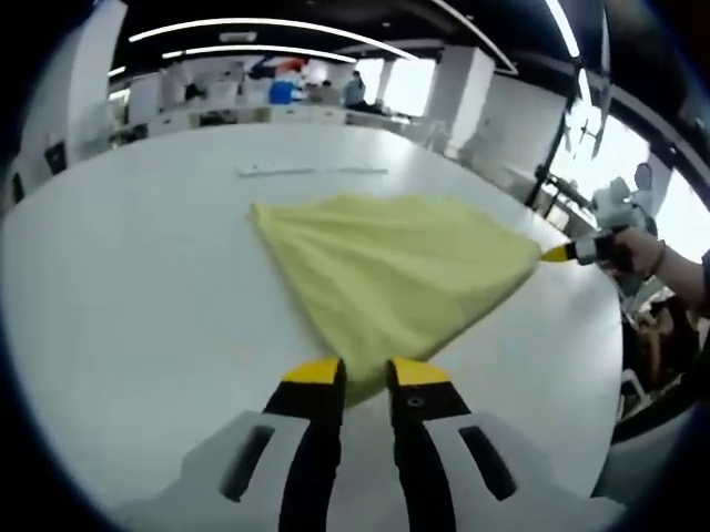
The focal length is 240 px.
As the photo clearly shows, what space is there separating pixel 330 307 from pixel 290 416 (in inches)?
3.77

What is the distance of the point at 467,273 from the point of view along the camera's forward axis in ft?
0.727

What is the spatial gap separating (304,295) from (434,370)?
10.4cm

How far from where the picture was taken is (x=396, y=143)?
79.9 centimetres

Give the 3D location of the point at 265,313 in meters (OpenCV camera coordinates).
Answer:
(-0.066, 0.035, 0.147)

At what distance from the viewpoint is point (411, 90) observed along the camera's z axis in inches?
172.08

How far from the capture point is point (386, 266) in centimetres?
19.9

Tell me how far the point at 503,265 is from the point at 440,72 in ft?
16.503

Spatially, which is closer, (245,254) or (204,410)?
(204,410)

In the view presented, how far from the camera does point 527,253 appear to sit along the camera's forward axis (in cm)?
29.5

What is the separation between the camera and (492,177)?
4.014 m

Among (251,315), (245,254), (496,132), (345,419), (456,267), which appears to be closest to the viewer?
(345,419)

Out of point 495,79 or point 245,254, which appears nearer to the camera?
point 245,254

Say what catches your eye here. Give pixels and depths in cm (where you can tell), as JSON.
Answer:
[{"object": "folded yellow garment", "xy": [388, 266], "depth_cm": 19.9}, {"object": "white round table", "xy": [133, 277]}, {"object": "thin pale marking", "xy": [311, 170], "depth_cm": 37.5}]

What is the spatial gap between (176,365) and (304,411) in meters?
0.096

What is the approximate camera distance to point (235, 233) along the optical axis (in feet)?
0.671

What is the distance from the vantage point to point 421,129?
2270mm

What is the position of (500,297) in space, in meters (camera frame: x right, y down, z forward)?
(0.141, 0.038, 0.212)
